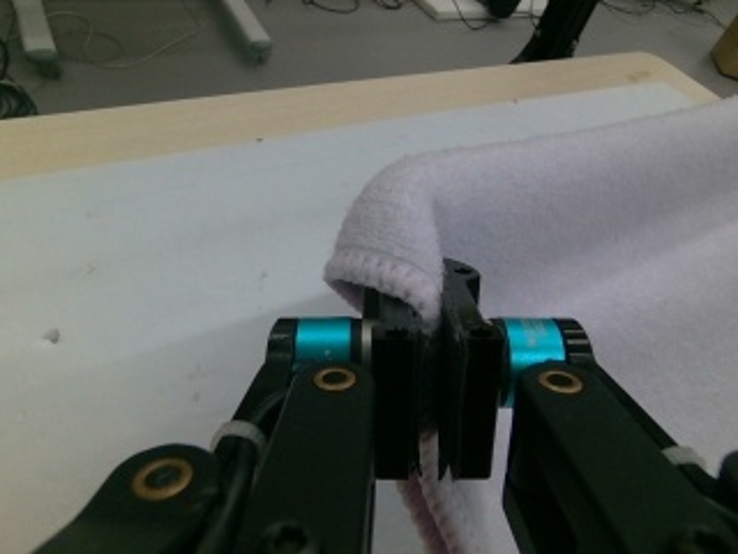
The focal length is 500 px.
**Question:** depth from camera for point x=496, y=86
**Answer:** It's about 0.419 m away.

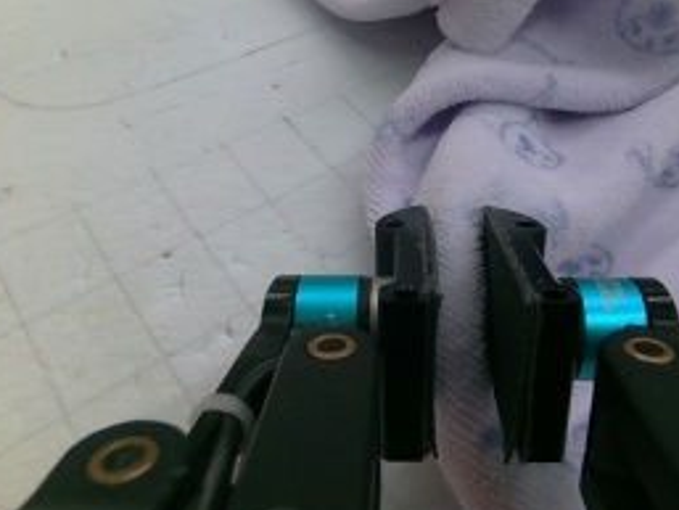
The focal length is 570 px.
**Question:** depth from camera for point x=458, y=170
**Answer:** It's about 0.128 m away.

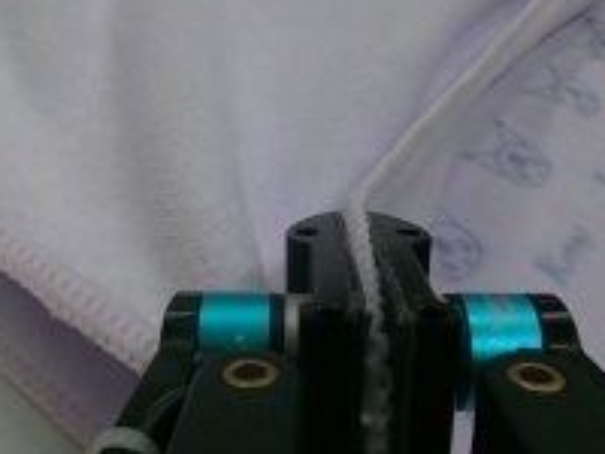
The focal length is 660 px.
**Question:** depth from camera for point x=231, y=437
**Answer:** It's about 0.060 m away.

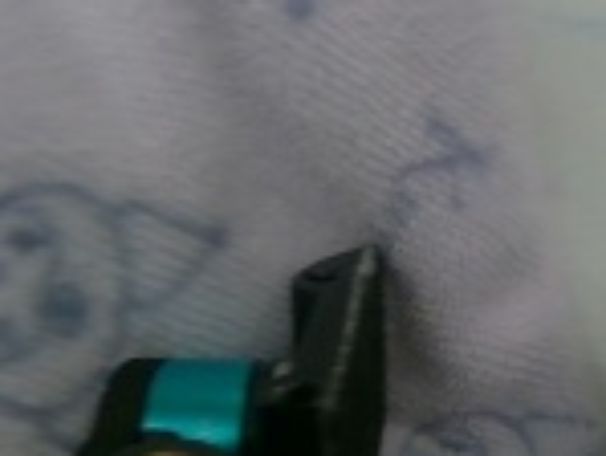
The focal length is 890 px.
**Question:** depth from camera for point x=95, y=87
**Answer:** It's about 0.128 m away.

